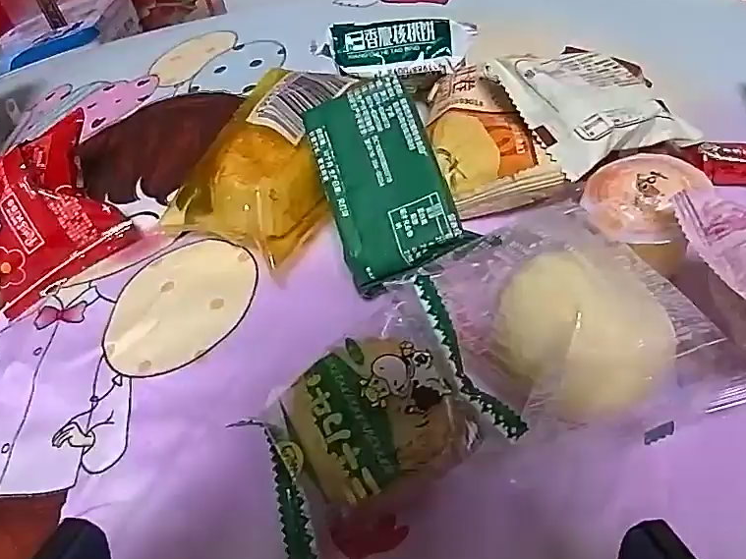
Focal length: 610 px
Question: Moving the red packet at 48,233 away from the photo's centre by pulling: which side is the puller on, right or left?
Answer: left

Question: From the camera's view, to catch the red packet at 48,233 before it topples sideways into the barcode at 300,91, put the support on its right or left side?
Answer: right

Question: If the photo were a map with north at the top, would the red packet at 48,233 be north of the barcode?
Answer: no

